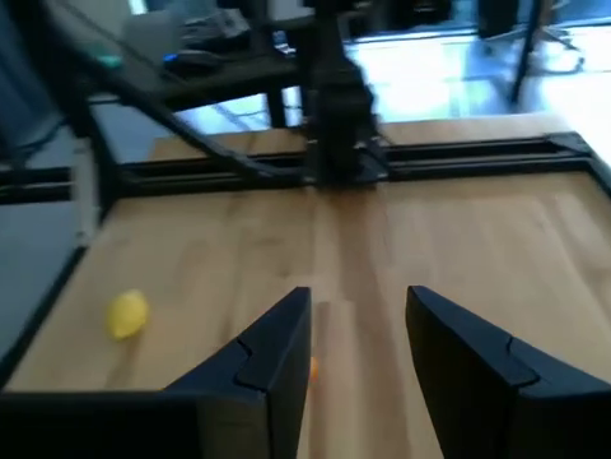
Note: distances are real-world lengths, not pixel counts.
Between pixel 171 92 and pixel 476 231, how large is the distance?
61.6cm

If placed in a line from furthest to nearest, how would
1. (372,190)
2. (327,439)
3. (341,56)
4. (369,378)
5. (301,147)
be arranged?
1. (301,147)
2. (372,190)
3. (341,56)
4. (369,378)
5. (327,439)

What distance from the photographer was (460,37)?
127.53 inches

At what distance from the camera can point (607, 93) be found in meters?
2.436

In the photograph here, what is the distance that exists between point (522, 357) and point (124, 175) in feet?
2.198

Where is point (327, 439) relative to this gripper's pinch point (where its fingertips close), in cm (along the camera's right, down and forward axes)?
(0.4, 16.5, 25.0)

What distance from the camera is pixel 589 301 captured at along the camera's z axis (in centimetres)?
43.1

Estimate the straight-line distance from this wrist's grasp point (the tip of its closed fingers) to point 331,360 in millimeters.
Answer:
328

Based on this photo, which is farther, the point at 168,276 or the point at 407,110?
the point at 407,110

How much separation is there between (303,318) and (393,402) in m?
0.333

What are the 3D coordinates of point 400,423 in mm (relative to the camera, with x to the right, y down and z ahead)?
(85, 173, 361)

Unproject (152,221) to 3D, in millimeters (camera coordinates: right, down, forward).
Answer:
(-224, -12, 614)

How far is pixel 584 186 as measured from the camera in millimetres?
569

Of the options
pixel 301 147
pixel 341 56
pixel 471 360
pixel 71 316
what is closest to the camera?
pixel 471 360

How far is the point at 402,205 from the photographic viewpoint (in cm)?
58.1

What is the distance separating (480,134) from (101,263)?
0.613m

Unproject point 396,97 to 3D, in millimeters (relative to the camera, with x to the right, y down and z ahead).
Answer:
(584, -842, 2600)

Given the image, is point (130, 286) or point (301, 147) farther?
point (301, 147)

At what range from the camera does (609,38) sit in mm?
2990

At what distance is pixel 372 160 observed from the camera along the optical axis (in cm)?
61.0

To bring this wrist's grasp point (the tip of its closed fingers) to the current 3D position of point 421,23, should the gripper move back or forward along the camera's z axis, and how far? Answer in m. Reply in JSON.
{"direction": "forward", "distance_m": 0.194}

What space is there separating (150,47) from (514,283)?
2.995 ft

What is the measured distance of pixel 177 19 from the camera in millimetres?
1056

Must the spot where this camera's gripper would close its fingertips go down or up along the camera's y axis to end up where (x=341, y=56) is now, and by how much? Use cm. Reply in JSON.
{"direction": "up", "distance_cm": 25.4}

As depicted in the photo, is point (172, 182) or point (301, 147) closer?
point (172, 182)

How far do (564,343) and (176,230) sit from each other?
0.497 metres

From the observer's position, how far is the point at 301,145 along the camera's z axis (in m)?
0.720
